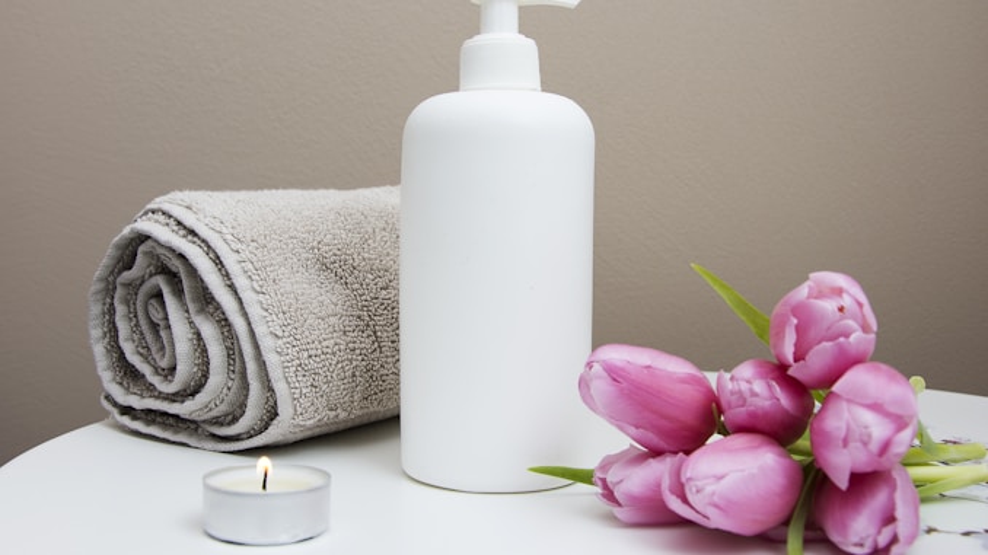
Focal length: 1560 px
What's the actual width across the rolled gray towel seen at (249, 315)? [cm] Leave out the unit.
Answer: 10.1
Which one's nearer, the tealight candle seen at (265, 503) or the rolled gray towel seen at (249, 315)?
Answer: tealight candle
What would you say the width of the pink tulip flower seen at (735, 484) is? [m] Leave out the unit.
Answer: 0.030
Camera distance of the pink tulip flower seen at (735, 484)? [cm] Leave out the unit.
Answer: 47.0
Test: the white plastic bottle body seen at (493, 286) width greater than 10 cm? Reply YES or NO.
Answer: NO
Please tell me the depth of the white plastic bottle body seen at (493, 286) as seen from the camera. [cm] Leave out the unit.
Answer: 54.8
